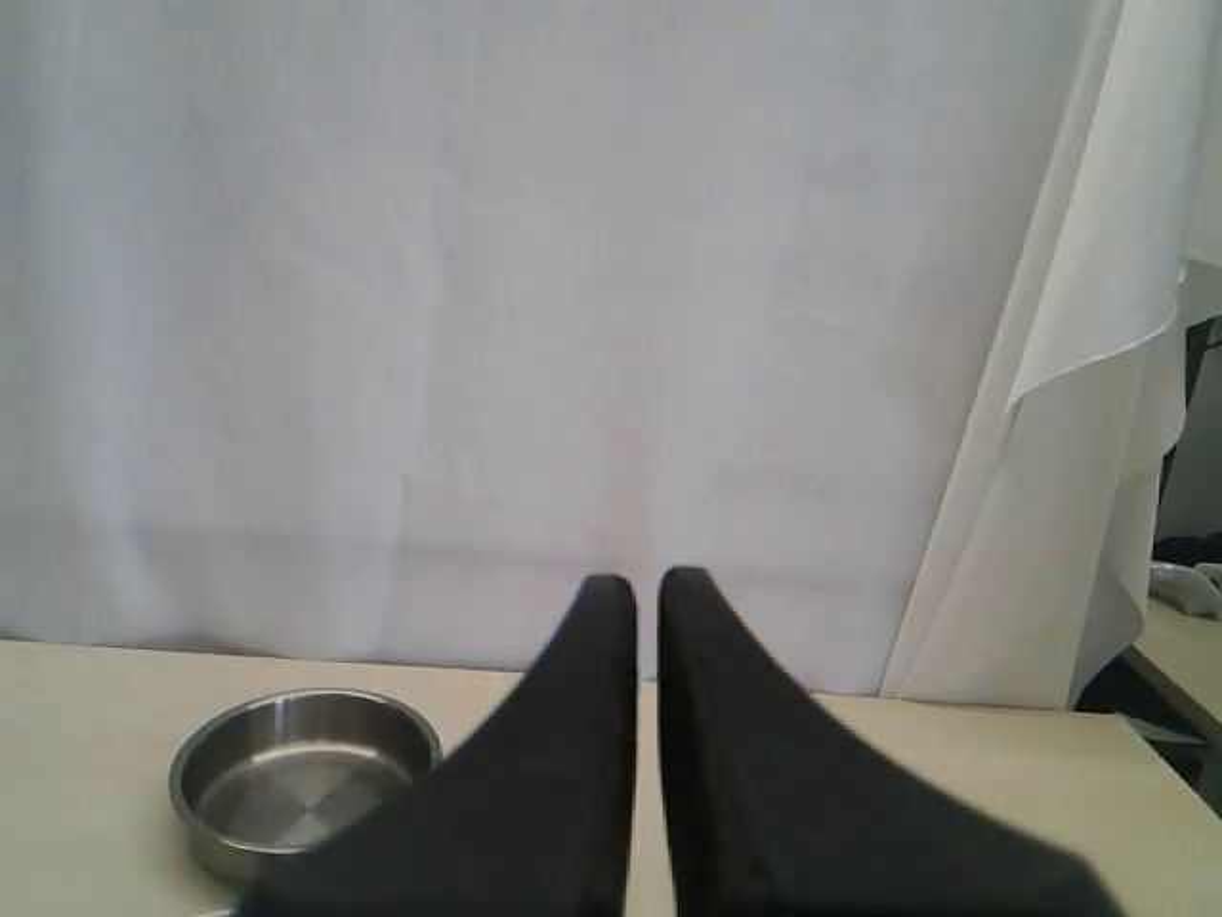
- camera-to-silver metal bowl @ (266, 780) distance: 70.2 centimeters
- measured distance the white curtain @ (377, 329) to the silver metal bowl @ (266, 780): 35.9 centimeters
